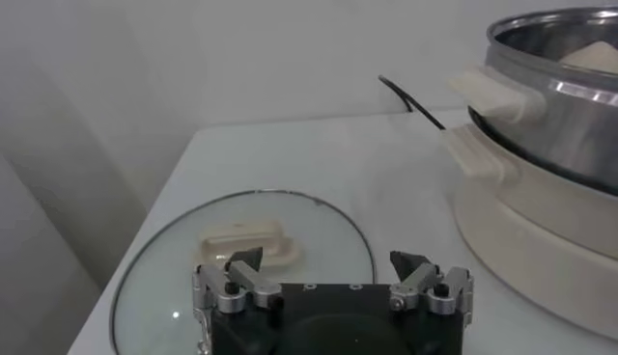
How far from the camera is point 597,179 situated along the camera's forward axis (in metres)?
0.225

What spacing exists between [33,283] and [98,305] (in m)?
0.365

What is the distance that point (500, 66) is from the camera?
0.897ft

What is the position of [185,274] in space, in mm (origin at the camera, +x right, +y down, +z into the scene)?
(-143, 109, 362)

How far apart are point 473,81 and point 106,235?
2.947 feet

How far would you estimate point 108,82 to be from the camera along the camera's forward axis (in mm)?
604

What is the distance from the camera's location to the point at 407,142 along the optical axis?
0.581 meters

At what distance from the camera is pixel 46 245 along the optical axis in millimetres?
608

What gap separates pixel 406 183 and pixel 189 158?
378 millimetres

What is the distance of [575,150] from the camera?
0.229 metres

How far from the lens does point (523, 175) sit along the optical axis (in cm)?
26.9

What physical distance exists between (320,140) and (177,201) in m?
0.274

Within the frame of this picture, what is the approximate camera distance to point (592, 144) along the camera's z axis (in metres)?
0.219

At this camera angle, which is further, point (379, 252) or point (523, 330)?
point (379, 252)

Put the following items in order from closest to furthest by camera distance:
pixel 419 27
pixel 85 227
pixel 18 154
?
pixel 419 27, pixel 18 154, pixel 85 227

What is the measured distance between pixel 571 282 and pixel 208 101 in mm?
617

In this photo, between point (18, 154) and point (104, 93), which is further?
point (18, 154)

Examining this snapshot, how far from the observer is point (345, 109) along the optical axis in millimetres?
669

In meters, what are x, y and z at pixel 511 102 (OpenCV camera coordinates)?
(0.153, -0.058, 0.240)

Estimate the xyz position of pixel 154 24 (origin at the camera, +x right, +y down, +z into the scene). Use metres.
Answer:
(-0.276, -0.272, 0.555)

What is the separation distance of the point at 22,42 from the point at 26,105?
125mm

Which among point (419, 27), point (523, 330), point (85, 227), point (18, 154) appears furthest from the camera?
point (85, 227)

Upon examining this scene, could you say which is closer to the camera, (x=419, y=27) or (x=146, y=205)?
(x=419, y=27)
